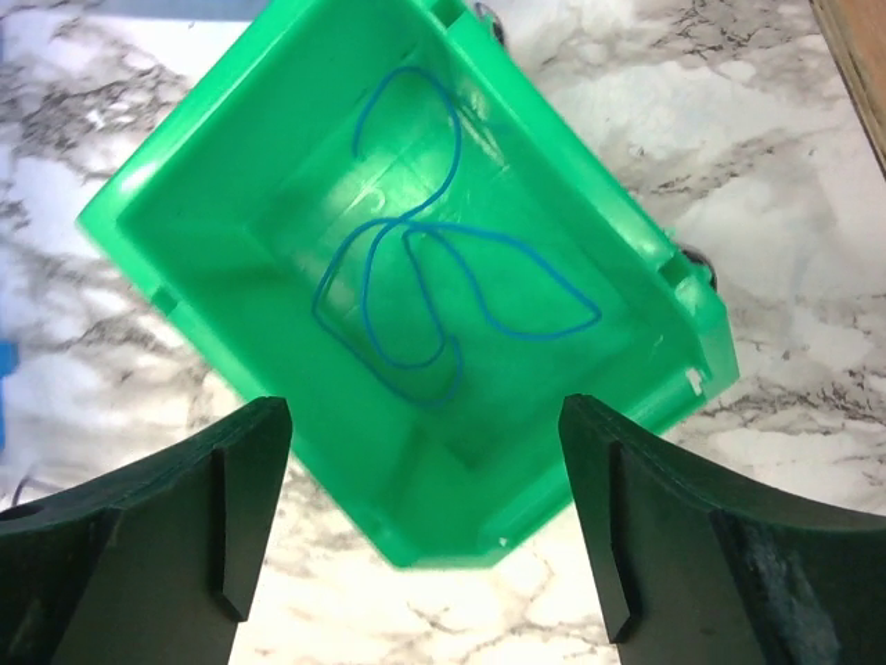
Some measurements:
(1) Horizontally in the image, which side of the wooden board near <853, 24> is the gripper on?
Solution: Left
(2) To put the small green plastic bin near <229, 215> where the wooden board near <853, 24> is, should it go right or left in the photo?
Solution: Right
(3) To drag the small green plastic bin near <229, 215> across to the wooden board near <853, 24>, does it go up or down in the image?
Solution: Up
